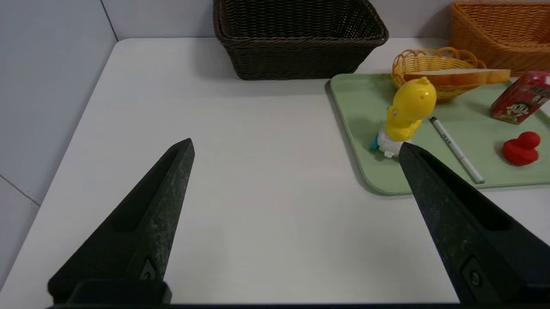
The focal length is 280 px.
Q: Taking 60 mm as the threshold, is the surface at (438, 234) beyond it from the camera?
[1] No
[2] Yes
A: [2] Yes
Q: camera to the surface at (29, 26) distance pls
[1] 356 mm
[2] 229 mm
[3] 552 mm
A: [1] 356 mm
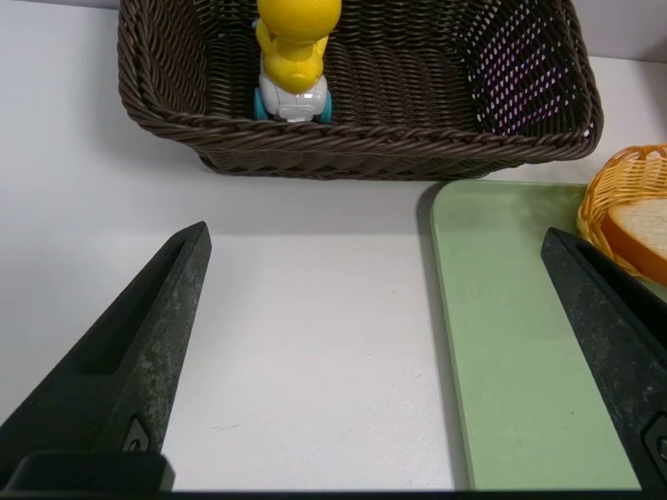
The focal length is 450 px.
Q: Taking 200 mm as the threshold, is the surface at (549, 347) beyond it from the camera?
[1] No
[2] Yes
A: [2] Yes
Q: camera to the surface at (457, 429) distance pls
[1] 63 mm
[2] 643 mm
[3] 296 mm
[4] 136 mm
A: [3] 296 mm
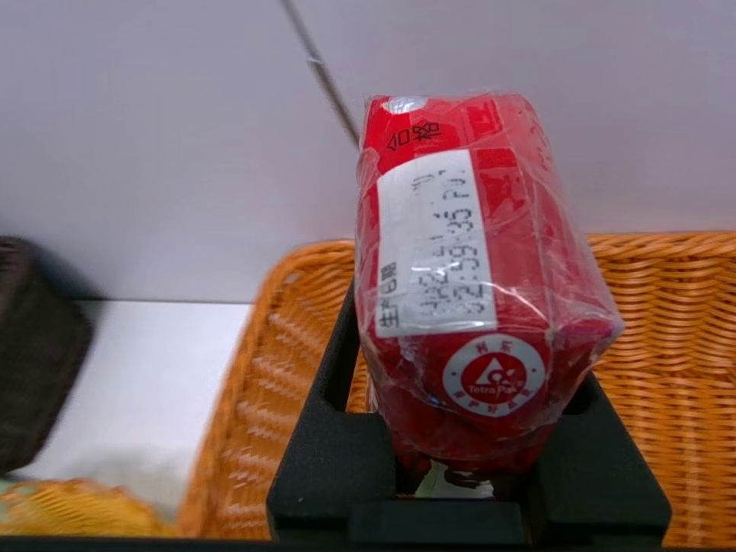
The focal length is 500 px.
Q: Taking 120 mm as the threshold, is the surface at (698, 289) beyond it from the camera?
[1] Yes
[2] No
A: [1] Yes
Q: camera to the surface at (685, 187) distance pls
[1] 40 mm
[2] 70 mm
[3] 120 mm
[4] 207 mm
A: [4] 207 mm
